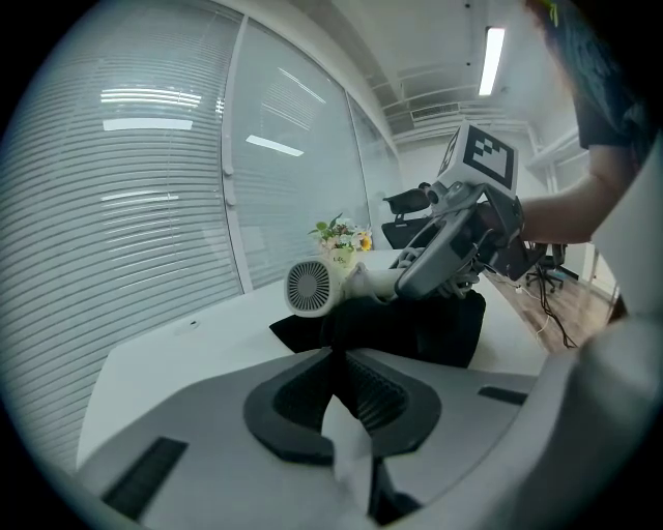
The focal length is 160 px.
How far do you reckon the surface at [213, 308] is from the surface at [272, 297]? Use a full sentence.
Answer:
distance from the surface at [213, 308] to the surface at [272, 297] is roughly 0.161 m
How far do you reckon the surface at [264, 131] is from the surface at [438, 272]? Use a full sentence.
Answer:
distance from the surface at [264, 131] to the surface at [438, 272] is roughly 0.743 m
How far do you reckon the surface at [396, 189] is from the surface at [213, 293]? Use a full sentence.
Answer:
distance from the surface at [396, 189] to the surface at [213, 293] is roughly 2.712 m
